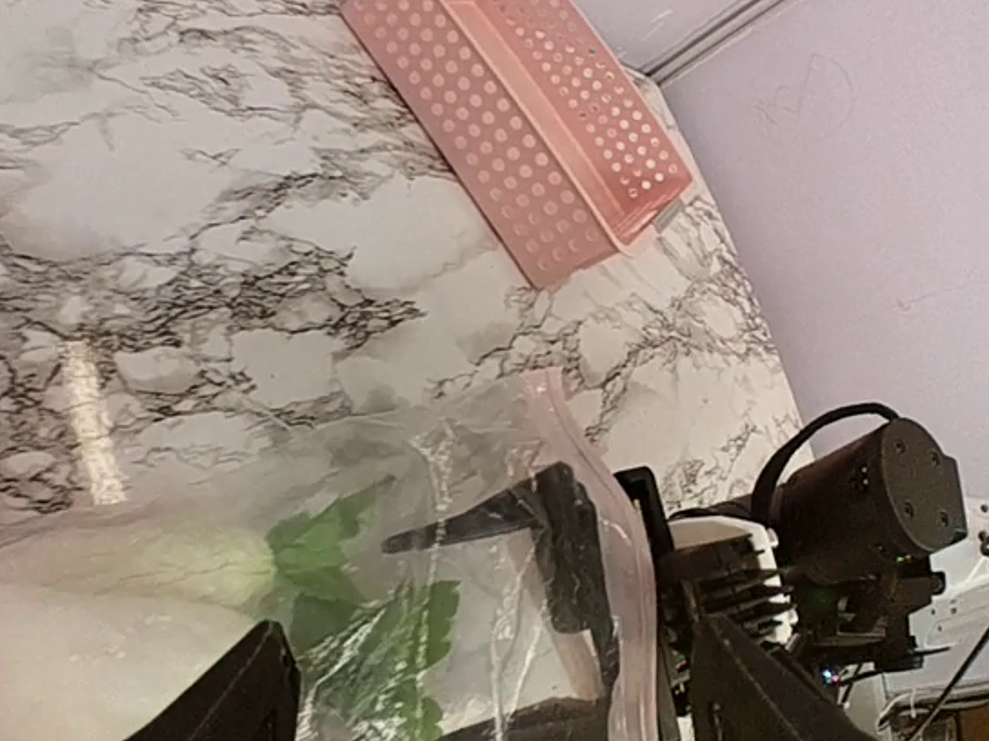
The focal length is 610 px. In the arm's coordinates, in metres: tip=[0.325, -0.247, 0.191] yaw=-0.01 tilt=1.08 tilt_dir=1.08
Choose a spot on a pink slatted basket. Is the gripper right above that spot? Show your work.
Pink slatted basket: at (524, 113)
Where the gripper would land: (205, 619)
Gap right in the image ≈ 0.123 m
Gap up in the image ≈ 0.299 m
Image right, in the arm's axes = (cos(yaw), sin(yaw)) = (cos(-0.01), sin(-0.01)) = (1.000, -0.010)
Image up, in the arm's axes = (-sin(yaw), cos(yaw)) = (0.010, 1.000)
Move = gap right × image right + gap up × image up = 0.123 × (1.000, -0.010) + 0.299 × (0.010, 1.000) = (0.126, 0.298) m
New position = tip + move = (0.325, -0.247) + (0.126, 0.298) = (0.451, 0.051) m
Length of the move = √(0.126² + 0.298²) = 0.324 m
Lined up (within 0.02 m)? 0.324 ≥ 0.02, so no
